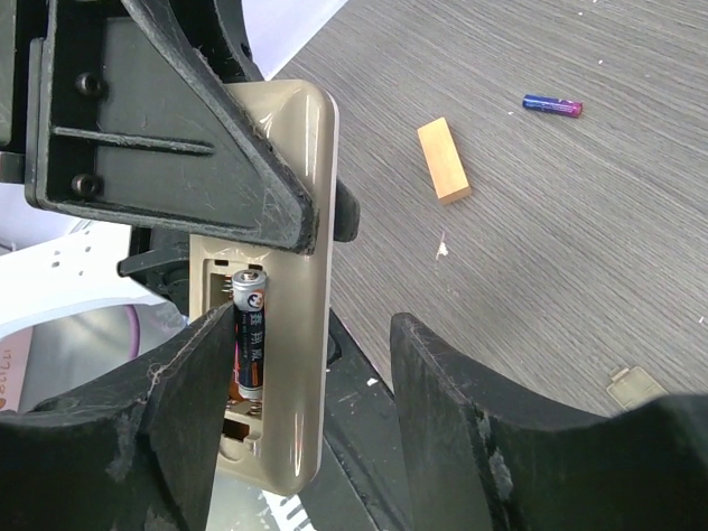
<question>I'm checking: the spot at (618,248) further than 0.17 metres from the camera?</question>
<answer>Yes</answer>
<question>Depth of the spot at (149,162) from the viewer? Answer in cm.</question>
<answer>14.0 centimetres</answer>
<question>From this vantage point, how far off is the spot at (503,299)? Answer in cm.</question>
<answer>34.9 centimetres</answer>
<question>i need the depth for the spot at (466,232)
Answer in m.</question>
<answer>0.382 metres</answer>
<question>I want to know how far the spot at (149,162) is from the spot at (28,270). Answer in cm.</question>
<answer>28.1 centimetres</answer>
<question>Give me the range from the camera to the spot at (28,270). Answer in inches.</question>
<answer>13.7 inches</answer>
